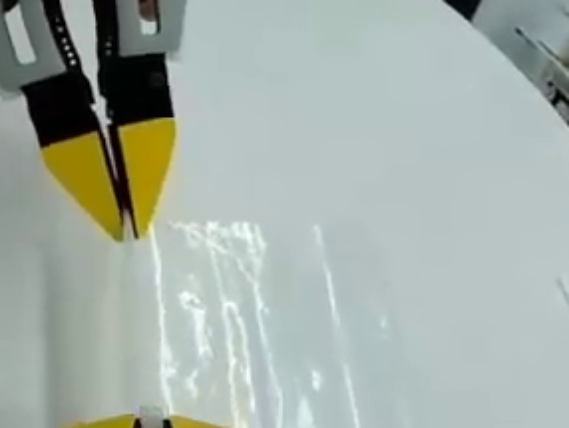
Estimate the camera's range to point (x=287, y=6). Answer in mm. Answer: Approximately 558 mm.
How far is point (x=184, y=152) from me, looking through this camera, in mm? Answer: Approximately 284 mm.
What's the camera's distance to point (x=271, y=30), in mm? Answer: Approximately 477 mm.
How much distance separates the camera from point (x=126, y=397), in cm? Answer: Approximately 17.0 cm.
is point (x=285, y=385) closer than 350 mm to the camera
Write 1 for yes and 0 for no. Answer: 1
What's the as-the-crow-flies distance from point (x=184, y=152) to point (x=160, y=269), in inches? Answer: Approximately 3.9 in.
